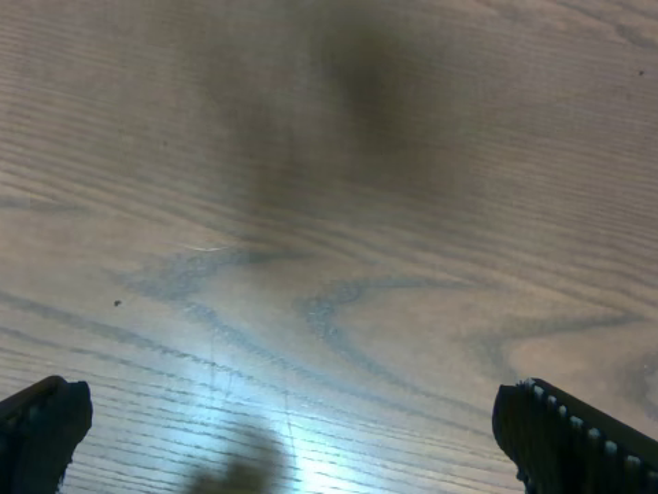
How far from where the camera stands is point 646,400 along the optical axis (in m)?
0.295

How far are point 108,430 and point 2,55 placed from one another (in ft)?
0.813

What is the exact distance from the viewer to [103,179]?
271 mm

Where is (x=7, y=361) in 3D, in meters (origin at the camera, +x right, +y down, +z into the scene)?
(-0.197, 0.070, 0.257)

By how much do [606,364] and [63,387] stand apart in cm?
31.4

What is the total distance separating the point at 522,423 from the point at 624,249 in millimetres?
263

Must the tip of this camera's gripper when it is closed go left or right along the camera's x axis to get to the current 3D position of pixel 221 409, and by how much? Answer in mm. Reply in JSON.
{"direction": "left", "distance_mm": 58}

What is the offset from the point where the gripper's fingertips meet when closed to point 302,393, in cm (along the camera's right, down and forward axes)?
(-0.9, 5.6, 17.9)

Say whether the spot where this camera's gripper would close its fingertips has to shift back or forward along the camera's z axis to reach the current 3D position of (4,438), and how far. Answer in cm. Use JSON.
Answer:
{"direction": "back", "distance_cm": 2.9}

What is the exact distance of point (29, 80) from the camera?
0.271 metres

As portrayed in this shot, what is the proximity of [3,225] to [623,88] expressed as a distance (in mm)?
413

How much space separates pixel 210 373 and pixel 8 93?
22.0 centimetres

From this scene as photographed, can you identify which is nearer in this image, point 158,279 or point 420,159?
point 158,279

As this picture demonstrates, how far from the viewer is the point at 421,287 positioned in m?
0.286

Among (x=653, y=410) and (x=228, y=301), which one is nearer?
(x=228, y=301)

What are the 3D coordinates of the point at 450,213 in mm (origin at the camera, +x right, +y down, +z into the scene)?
(77, -22, 292)

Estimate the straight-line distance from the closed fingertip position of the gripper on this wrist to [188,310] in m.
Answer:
0.193

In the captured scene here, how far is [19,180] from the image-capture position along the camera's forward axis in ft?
0.871

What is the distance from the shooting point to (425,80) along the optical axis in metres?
0.298

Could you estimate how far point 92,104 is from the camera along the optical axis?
0.274m

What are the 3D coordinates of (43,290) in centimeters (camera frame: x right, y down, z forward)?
(-17.7, 2.7, 26.2)

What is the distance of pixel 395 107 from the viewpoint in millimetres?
294

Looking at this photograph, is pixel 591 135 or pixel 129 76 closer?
pixel 129 76

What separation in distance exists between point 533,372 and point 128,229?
271 millimetres

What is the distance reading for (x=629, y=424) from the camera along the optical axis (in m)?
0.293
